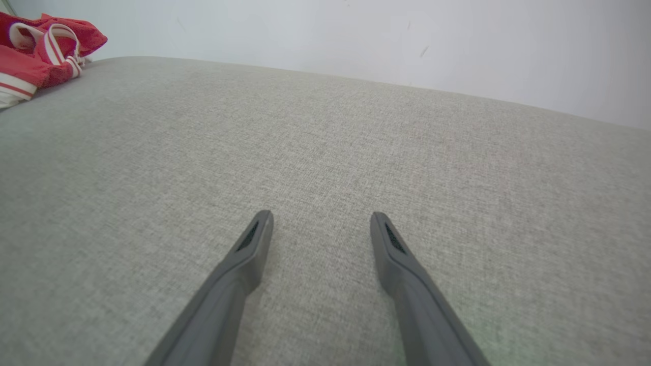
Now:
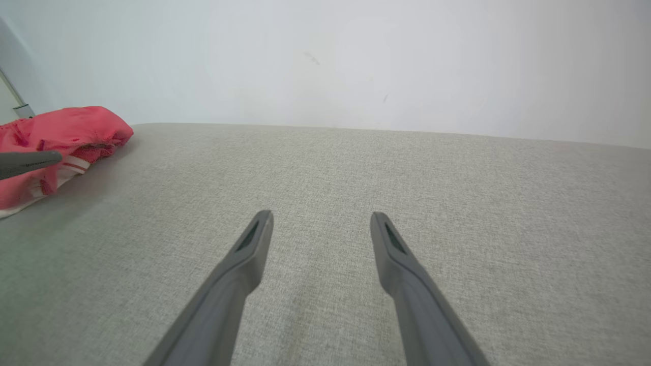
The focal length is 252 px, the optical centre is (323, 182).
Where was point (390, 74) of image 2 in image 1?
[435, 19]
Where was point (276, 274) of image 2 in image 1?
[192, 289]
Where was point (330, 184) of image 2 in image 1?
[325, 145]
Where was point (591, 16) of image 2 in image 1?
out of view
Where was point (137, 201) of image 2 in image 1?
[61, 138]
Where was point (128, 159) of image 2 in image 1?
[85, 87]
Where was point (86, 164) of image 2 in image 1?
[33, 89]
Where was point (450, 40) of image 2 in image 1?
out of view
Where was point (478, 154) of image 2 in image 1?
[555, 131]
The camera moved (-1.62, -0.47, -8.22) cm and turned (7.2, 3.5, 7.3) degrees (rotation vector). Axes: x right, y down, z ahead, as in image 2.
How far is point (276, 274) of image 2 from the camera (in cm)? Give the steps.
In image 1: (192, 289)
Lens distortion: small
Without the rotation = (192, 289) rotated by (-7.2, -3.5, -7.3) degrees = (180, 352)
Parallax in x = 180 - 276 = -96 px
Pixels from centre = 180 - 323 = -143 px
Depth = (focal length * move right - pixels from centre * move ahead) / parallax = (252 * (-1.62) - (-143) * (-8.22)) / (-96) = (-408.24 - 1175.46) / (-96) = -1583.7 / (-96) = 16.5 cm
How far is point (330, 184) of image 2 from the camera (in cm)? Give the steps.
In image 1: (325, 145)
Lens distortion: small
Without the rotation = (325, 145) rotated by (-7.2, -3.5, -7.3) degrees = (307, 178)
Parallax in x = 307 - 330 = -23 px
Pixels from centre = 307 - 323 = -16 px
Depth = (focal length * move right - pixels from centre * move ahead) / parallax = (252 * (-1.62) - (-16) * (-8.22)) / (-23) = (-408.24 - 131.52) / (-23) = -539.76 / (-23) = 23.5 cm
